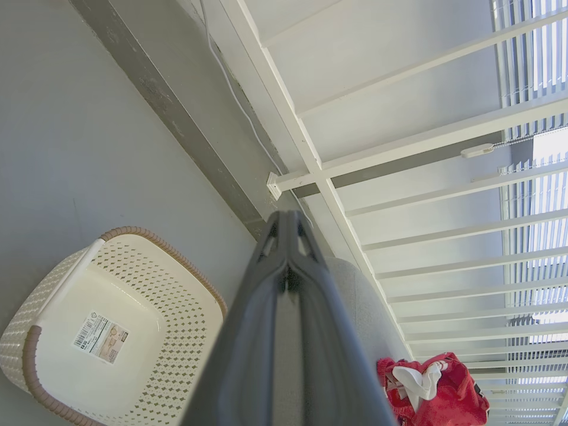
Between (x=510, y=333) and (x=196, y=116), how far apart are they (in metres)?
1.690

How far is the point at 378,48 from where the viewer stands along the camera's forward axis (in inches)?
32.39

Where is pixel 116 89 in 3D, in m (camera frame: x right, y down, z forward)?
(-0.340, -0.251, 0.565)

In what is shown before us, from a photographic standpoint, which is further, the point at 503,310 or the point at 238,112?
the point at 503,310

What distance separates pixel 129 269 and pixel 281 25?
30.05 inches

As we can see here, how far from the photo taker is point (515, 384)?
1766mm

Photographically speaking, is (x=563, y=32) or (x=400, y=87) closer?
(x=563, y=32)

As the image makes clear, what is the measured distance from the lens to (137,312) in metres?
0.510

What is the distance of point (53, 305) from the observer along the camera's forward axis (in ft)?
0.886

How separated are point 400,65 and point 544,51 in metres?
0.337

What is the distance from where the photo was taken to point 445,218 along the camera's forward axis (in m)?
1.163

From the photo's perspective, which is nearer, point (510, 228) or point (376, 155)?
point (376, 155)

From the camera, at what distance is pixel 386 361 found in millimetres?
588

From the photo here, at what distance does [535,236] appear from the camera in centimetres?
102.0

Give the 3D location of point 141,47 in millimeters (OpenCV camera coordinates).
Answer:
(-283, -330, 550)

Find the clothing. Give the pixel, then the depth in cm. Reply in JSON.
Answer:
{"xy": [439, 393], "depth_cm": 54.3}

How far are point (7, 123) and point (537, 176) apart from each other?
1.174 metres

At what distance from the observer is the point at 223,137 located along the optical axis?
74.9 centimetres
